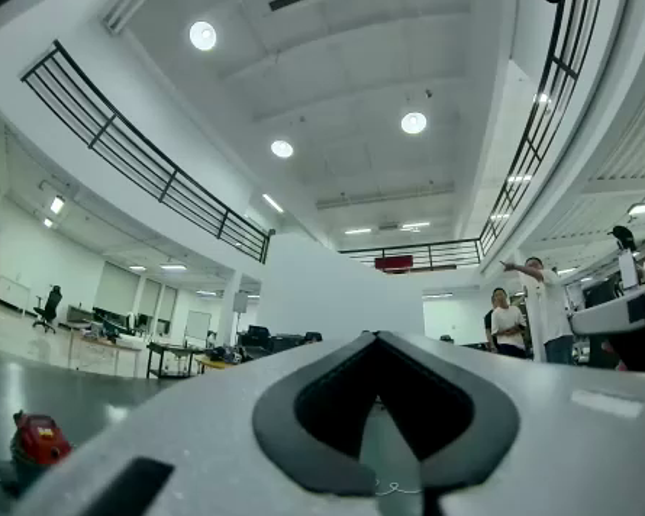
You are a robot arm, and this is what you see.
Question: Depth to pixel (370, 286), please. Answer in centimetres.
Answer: 452.7cm.

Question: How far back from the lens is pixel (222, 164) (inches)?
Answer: 193.0in.

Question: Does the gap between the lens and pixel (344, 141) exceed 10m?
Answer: No.

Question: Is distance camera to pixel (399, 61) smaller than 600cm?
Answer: Yes.

